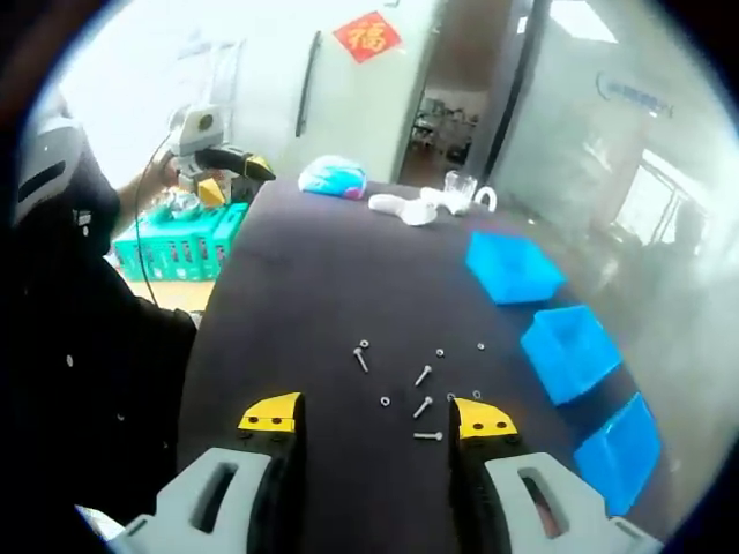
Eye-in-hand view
The surface at column 413, row 99 further away than the surface at column 551, row 282? Yes or no?
=> Yes
Which is further off, the surface at column 193, row 420 or the surface at column 398, row 324?
=> The surface at column 398, row 324
How far does the surface at column 546, row 382 lie from the point of view of this shot, in m?
=> 0.230 m
Estimate the distance between the camera and the surface at column 473, row 227. In m, please.
=> 0.528 m
